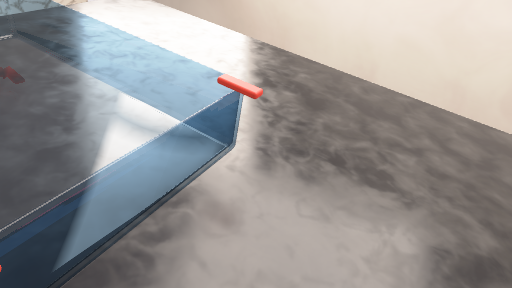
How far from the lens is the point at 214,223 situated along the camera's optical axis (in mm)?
349

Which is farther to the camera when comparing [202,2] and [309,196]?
[202,2]

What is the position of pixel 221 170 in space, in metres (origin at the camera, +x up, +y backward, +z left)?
(-0.031, -0.414, 0.040)

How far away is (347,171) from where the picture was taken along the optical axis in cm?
45.2

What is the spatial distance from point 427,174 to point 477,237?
4.09 inches

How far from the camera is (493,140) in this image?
584 millimetres

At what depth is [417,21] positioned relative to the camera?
1821mm

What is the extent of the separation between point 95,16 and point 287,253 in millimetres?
651

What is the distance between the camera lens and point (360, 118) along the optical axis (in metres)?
0.570

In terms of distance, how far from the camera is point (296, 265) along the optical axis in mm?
325

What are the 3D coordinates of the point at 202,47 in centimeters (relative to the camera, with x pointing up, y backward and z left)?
(18.8, -69.8, 10.4)

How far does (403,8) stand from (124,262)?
75.72 inches

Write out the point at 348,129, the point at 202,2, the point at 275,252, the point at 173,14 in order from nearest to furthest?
the point at 275,252 → the point at 348,129 → the point at 173,14 → the point at 202,2

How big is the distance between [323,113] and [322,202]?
7.98 inches

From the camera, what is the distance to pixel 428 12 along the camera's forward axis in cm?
177.9

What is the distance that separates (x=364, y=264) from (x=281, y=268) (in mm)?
82

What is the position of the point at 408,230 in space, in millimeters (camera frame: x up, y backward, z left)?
(-93, -385, -164)

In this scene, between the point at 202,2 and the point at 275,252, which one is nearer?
the point at 275,252

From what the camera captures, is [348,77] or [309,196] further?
[348,77]

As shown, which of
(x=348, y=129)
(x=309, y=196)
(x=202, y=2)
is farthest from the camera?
(x=202, y=2)

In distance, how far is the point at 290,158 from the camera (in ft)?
1.490

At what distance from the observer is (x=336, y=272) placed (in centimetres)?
32.6

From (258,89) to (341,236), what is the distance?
0.562 feet
